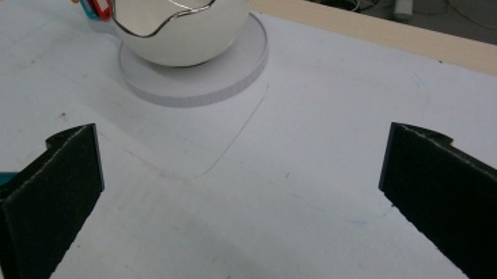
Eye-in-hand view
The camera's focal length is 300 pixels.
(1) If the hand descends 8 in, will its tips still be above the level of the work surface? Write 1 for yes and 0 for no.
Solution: 0.
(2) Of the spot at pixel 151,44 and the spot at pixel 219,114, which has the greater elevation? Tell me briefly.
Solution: The spot at pixel 151,44 is higher.
